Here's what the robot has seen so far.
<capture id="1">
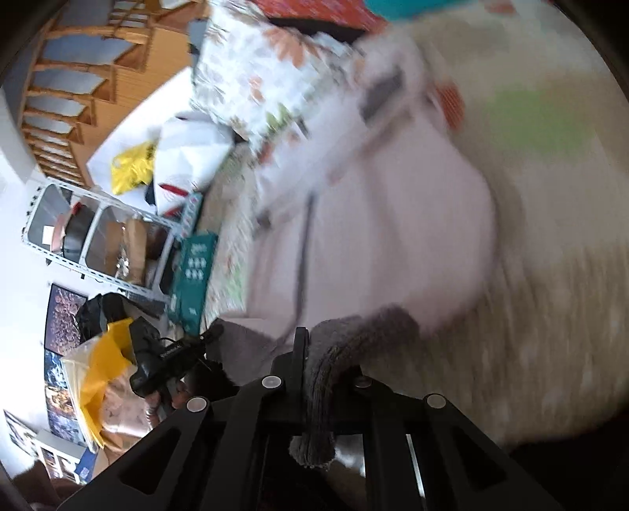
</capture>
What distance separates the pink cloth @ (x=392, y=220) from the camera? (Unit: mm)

197

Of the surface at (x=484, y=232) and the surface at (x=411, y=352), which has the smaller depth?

surface at (x=484, y=232)

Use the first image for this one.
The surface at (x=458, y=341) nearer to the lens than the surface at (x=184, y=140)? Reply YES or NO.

YES

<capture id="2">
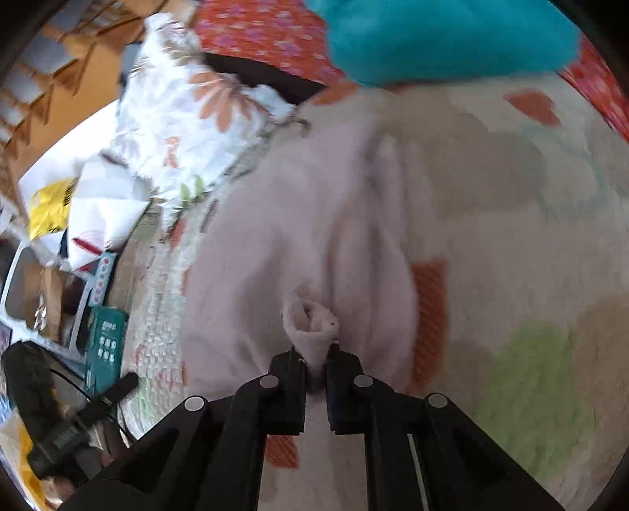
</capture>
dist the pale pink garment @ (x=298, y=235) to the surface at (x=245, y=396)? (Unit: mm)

140

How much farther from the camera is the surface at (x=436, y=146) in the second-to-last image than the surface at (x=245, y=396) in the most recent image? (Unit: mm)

101

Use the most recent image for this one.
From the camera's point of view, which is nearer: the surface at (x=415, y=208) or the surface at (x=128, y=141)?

surface at (x=415, y=208)

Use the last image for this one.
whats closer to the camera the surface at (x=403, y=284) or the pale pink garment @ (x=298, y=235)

surface at (x=403, y=284)

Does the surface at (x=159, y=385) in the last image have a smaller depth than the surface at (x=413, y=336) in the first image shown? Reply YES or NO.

NO

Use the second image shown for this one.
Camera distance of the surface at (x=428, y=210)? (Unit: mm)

160

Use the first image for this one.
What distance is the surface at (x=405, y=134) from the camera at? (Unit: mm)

206

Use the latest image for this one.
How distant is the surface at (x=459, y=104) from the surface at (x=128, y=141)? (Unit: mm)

676

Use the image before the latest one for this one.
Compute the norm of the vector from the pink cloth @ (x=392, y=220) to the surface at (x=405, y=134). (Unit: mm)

99

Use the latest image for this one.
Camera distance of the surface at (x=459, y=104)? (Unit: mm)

160

